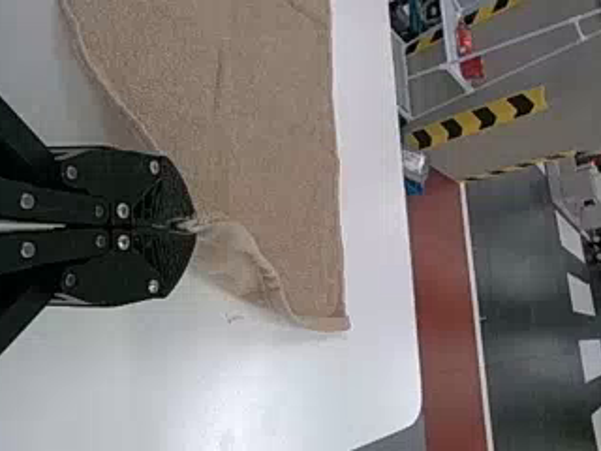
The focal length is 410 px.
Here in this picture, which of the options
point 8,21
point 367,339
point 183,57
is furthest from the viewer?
point 367,339

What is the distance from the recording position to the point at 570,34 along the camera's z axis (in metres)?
1.892

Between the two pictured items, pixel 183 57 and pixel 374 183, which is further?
pixel 374 183

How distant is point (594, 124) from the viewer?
83.65 inches

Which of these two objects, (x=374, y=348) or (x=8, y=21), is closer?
(x=8, y=21)

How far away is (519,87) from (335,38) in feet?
6.188

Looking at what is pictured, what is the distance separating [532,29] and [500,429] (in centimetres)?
259.1

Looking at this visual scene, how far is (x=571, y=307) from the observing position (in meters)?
5.360

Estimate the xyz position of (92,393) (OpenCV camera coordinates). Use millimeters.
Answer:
(-131, 106, 267)

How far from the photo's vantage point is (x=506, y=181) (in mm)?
4135

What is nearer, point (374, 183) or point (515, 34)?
point (374, 183)

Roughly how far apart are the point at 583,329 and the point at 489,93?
520.9 centimetres

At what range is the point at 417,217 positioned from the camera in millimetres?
2486

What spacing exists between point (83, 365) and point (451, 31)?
2.248 meters

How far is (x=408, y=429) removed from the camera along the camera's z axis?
193.4 centimetres

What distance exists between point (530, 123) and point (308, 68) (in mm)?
2097

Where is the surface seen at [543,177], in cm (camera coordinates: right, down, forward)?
(353.5, -69.7, 564.8)

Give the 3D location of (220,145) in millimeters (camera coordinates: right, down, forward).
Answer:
(-72, -72, 376)

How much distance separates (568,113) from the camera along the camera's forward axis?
6.648ft

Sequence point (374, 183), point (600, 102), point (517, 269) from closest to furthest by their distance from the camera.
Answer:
1. point (374, 183)
2. point (600, 102)
3. point (517, 269)

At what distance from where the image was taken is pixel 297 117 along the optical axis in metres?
0.458

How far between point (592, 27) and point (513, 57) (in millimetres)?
364

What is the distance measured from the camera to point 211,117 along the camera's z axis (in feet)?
1.230
